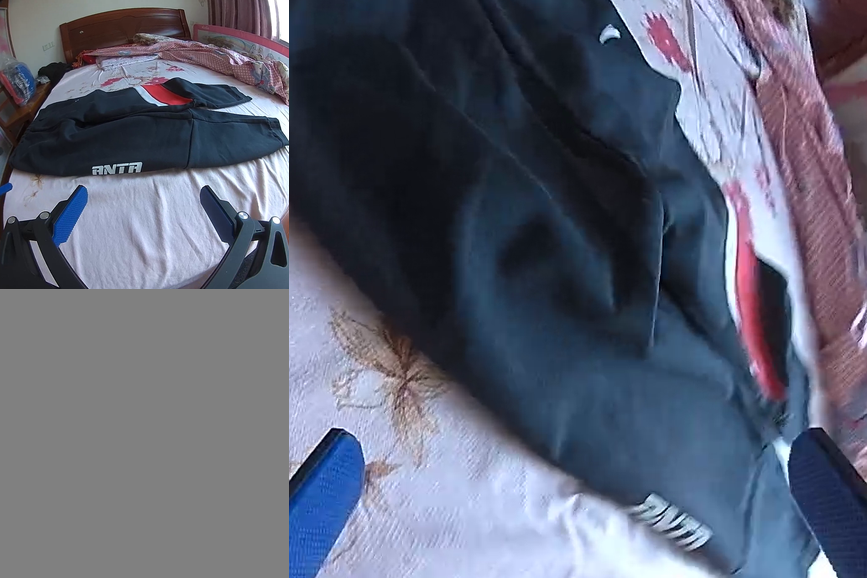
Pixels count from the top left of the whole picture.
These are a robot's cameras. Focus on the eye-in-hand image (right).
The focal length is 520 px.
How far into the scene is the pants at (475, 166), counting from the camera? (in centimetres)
16.7 cm.
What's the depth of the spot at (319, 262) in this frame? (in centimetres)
14.8 cm.
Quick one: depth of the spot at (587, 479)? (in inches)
8.7 in.
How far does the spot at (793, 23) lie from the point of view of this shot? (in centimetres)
116.2 cm.
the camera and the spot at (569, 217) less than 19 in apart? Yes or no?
Yes.
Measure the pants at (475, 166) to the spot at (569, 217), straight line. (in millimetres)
59 mm.
